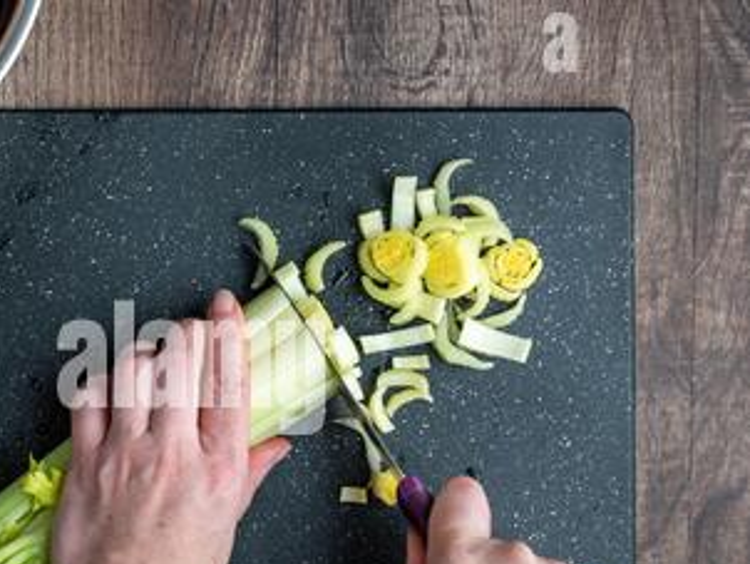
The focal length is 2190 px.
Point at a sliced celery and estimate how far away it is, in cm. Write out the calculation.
Position in the image: (398, 339)
Edges: (361, 346), (435, 331)
Apparent size = sqrt((435 - 361)^2 + (346 - 331)^2) = 76 px
Actual size: about 3.6 cm
Depth = focal length * actual size / apparent size = 2190 * 3.6 / 76 = 103.7 cm
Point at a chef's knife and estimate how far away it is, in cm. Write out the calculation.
Position in the image: (361, 416)
Edges: (264, 264), (428, 532)
Apparent size = sqrt((428 - 264)^2 + (532 - 264)^2) = 314 px
Actual size: about 14.6 cm
Depth = focal length * actual size / apparent size = 2190 * 14.6 / 314 = 101.8 cm
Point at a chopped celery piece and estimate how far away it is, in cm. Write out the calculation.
Position in the image: (495, 341)
Edges: (460, 334), (530, 351)
Apparent size = sqrt((530 - 460)^2 + (351 - 334)^2) = 72 px
Actual size: about 3.4 cm
Depth = focal length * actual size / apparent size = 2190 * 3.4 / 72 = 103.4 cm
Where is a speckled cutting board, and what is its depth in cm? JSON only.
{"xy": [170, 254], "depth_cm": 104.1}
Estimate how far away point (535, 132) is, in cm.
104.0
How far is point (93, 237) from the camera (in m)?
1.041
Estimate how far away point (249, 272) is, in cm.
104.2
